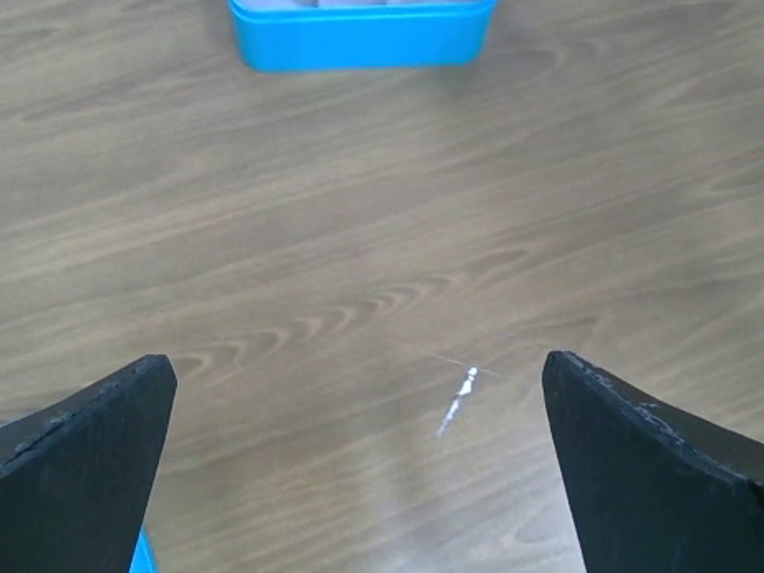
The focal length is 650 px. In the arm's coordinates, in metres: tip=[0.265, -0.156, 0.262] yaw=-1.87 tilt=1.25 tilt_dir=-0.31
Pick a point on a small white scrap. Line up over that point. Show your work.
Small white scrap: at (474, 371)
Going straight down, the gripper lands at: (351, 476)
Gap right in the picture ≈ 0.078 m
Gap up in the picture ≈ 0.064 m
Picture right, in the arm's axes = (cos(yaw), sin(yaw)) = (cos(-1.87), sin(-1.87)) = (-0.295, -0.956)
Picture up, in the arm's axes = (-sin(yaw), cos(yaw)) = (0.956, -0.295)
Move = gap right × picture right + gap up × picture up = 0.078 × (-0.295, -0.956) + 0.064 × (0.956, -0.295) = (0.038, -0.093) m
Target = tip + move = (0.265, -0.156) + (0.038, -0.093) = (0.303, -0.249) m
Distance to move = √(0.038² + (-0.093)²) = 0.100 m
Lined up before the move (within 0.02 m)? 0.100 ≥ 0.02, so no
